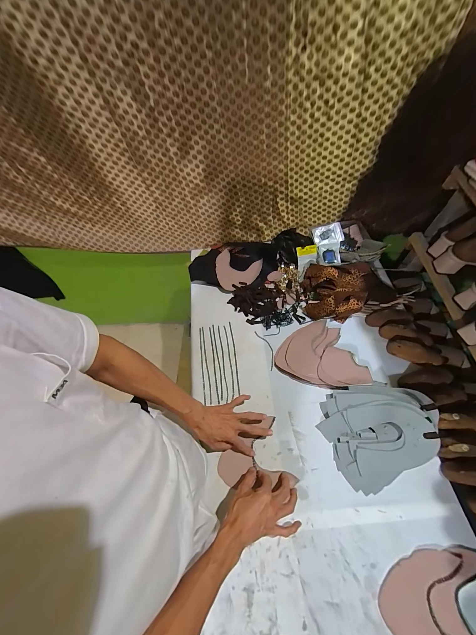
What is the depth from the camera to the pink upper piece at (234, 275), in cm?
81.3
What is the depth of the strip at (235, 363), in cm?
69.7
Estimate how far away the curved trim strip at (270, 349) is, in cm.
69.8
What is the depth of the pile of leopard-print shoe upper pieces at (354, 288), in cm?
73.0
